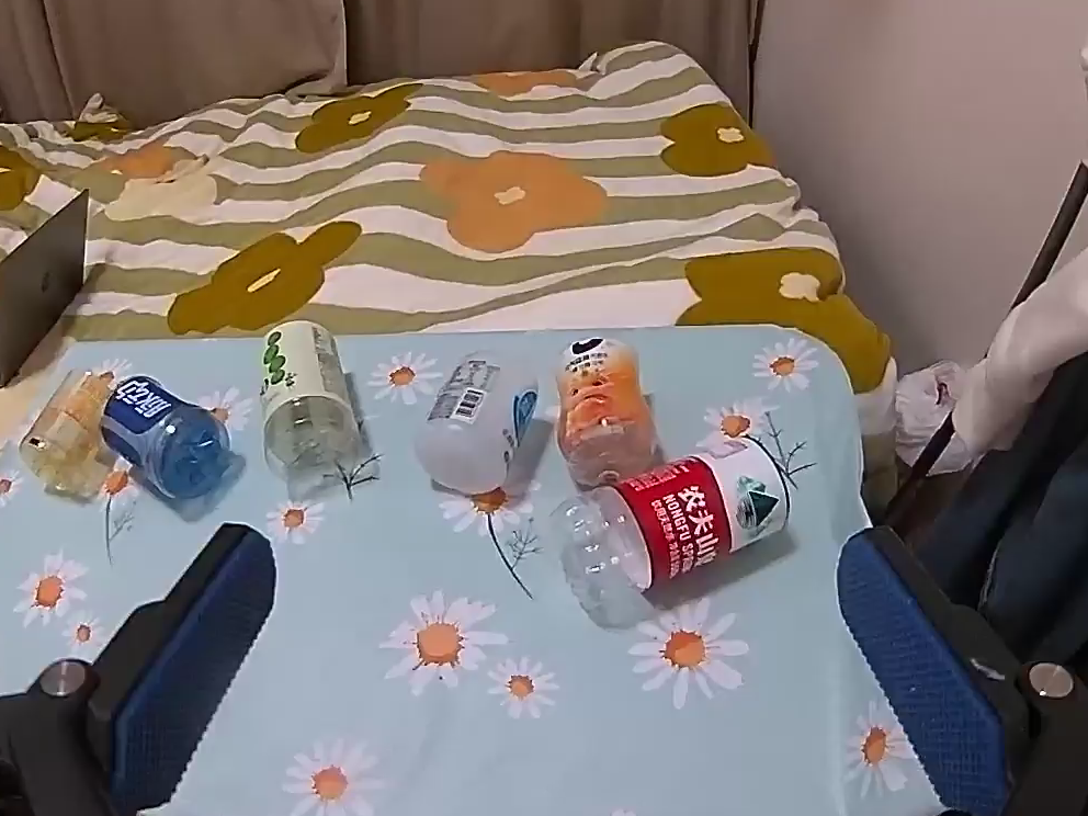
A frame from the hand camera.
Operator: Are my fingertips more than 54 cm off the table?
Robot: No.
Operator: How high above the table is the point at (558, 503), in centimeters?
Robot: 0.0 cm.
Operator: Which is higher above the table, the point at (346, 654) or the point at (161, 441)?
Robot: The point at (161, 441).
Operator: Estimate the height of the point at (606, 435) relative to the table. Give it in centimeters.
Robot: 5.3 cm.
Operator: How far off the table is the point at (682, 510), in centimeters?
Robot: 5.8 cm.
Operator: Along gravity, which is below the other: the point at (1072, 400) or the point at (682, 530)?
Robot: The point at (682, 530).
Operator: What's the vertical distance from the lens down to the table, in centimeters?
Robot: 35.1 cm.
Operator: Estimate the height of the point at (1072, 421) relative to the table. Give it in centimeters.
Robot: 14.9 cm.
